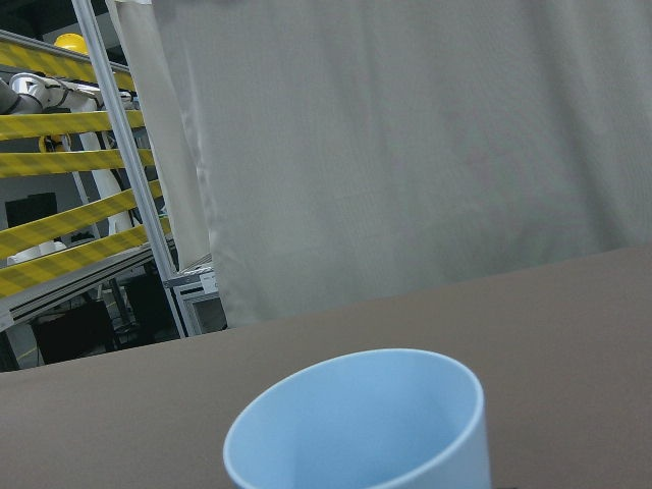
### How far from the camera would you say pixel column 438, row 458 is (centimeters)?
Estimated at 14.8cm.

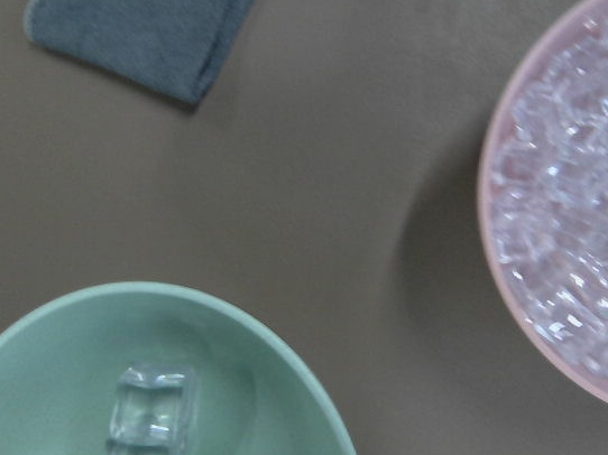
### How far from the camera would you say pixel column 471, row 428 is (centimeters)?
Estimated at 31.4cm.

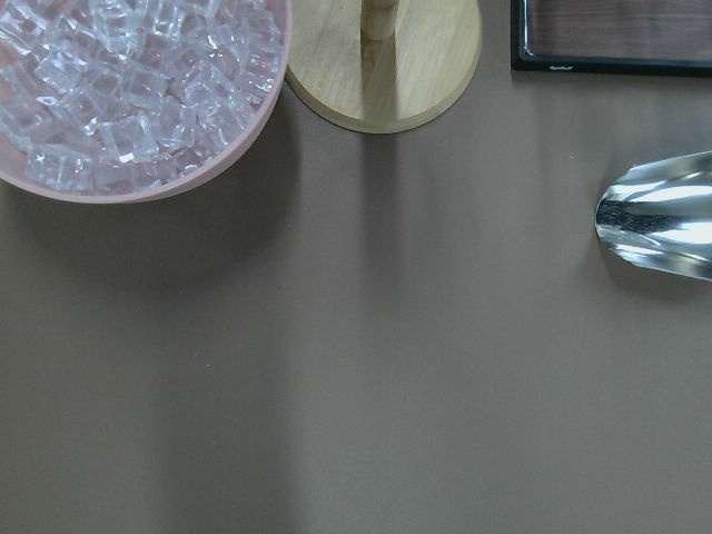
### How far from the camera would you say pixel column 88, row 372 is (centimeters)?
Estimated at 35.4cm.

